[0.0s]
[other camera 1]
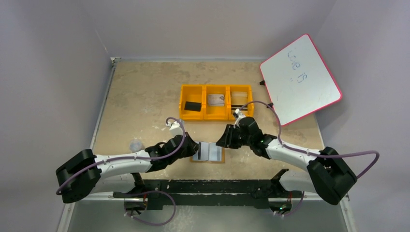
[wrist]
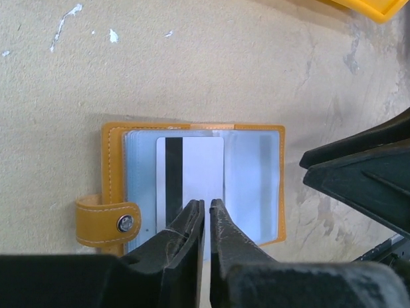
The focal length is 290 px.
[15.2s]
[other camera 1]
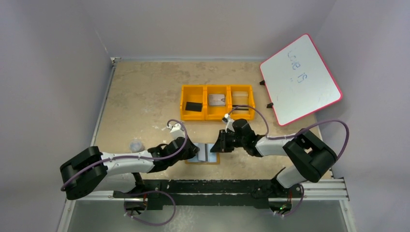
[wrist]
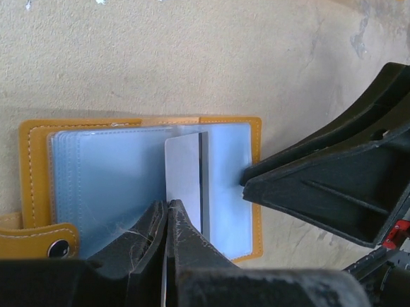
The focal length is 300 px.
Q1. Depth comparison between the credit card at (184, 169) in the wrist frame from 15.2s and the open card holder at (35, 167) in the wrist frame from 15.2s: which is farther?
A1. the credit card

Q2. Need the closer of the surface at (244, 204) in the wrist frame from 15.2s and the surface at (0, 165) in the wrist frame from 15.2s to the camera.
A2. the surface at (0, 165) in the wrist frame from 15.2s

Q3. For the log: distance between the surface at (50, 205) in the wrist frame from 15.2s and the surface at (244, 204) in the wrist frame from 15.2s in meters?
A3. approx. 0.126 m

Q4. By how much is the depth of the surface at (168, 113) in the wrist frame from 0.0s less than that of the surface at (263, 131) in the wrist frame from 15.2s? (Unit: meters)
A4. 0.042 m

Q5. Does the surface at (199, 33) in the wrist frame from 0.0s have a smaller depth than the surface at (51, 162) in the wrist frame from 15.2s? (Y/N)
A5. N

